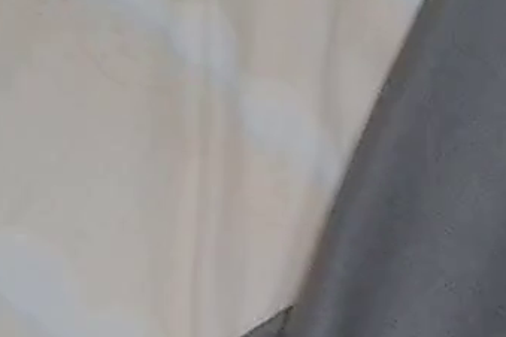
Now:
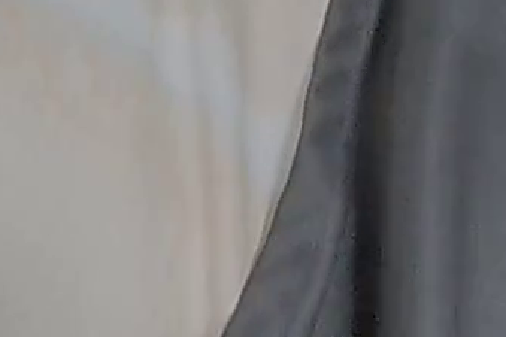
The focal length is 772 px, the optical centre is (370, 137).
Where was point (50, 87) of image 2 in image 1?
[87, 49]
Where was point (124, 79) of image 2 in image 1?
[145, 48]
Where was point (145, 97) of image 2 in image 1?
[161, 61]
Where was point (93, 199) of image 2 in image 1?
[113, 129]
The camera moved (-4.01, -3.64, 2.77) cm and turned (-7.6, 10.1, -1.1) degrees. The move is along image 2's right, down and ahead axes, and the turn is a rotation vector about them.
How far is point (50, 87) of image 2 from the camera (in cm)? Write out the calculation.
Same point in image 1: (87, 49)
Lens distortion: too large to triangulate
Estimated depth ~ 13.3 cm
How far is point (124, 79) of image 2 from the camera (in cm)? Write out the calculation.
Same point in image 1: (145, 48)
Lens distortion: too large to triangulate
Estimated depth ~ 14.2 cm
